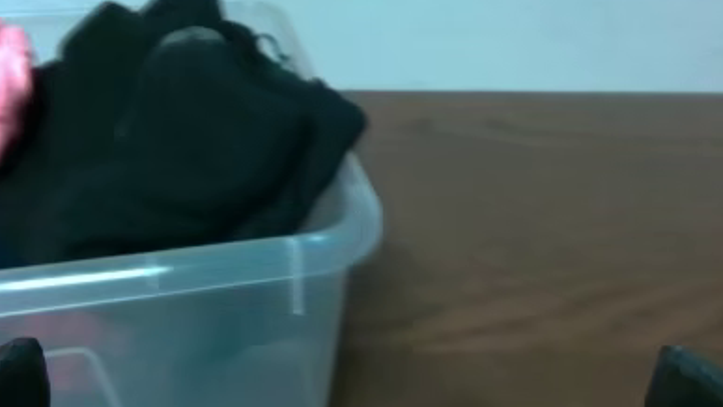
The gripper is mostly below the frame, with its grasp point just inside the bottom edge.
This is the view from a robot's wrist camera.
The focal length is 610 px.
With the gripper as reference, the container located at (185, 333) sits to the left.
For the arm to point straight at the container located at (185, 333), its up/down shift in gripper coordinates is 2.4 inches down.
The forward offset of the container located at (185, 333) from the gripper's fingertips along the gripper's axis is 3.4 inches.
